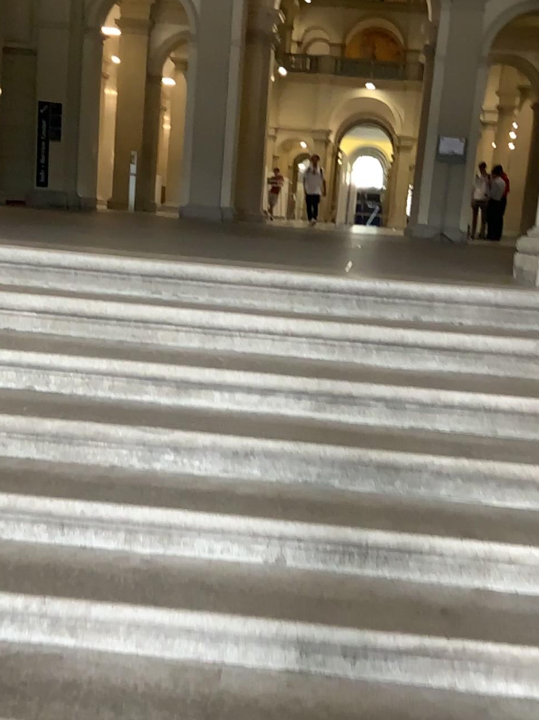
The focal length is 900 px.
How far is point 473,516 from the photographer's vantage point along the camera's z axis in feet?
8.68

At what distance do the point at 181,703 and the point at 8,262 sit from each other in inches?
88.2

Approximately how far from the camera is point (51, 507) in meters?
2.58

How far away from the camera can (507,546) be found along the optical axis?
2537 millimetres

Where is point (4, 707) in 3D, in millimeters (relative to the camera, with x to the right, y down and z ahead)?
(-581, 761, 2030)

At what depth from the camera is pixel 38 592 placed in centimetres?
230

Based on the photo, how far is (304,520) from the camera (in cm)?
260

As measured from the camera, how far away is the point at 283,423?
2937 millimetres

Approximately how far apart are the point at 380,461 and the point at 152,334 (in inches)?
39.2

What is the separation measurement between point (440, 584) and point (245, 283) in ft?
4.95

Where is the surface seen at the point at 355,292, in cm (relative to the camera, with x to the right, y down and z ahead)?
(34, -26, 352)

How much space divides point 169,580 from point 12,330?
1.32 m

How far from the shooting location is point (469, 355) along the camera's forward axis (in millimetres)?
3231

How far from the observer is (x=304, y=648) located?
223cm

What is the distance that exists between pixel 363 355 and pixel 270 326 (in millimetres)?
370

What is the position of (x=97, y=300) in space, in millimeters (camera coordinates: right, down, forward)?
(-647, -224, 3447)

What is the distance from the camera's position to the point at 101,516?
2561 mm

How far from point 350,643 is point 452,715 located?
29cm
